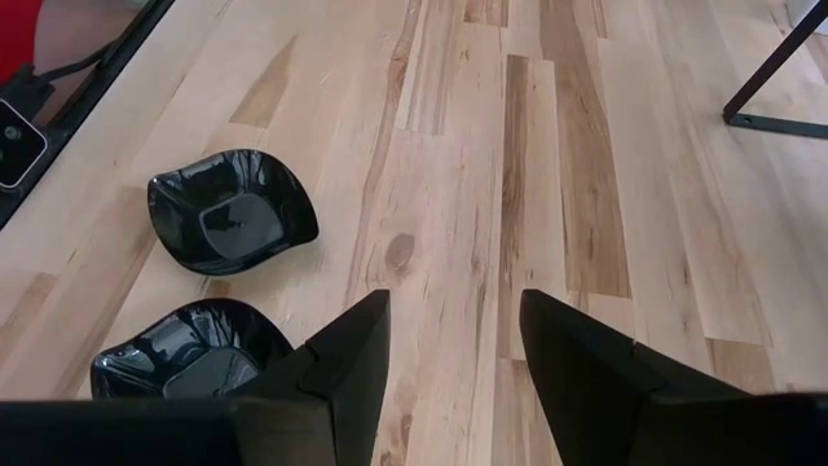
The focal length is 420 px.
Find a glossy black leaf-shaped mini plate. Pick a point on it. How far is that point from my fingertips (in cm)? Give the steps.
Where the fingertips would meet: pixel (462, 304), depth ≈ 10.9 cm
Glossy black leaf-shaped mini plate: pixel (230, 209), depth ≈ 27.7 cm
Forward = object depth − fingertip depth = 27.7 − 10.9 = 16.8 cm
Right of the fingertips ≈ -13.7 cm
Down from the fingertips ≈ -3.4 cm
Total distance = √(forward² + right² + down²) = √(16.8² + (-13.7)² + (-3.4)²) = 21.9 cm
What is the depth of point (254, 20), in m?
0.386
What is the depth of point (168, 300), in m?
0.248
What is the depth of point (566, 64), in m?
0.388
